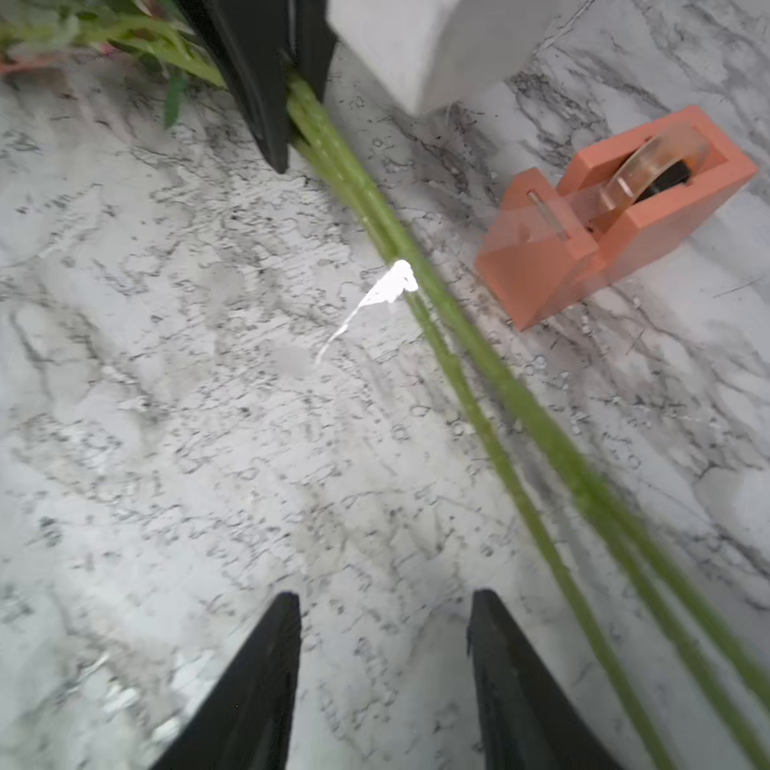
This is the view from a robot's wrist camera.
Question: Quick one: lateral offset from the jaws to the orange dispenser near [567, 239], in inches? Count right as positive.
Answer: 2.8

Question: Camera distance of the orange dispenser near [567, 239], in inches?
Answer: 6.9

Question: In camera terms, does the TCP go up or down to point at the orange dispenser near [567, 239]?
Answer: up

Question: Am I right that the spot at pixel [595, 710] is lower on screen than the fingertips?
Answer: yes

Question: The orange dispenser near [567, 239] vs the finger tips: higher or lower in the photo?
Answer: higher

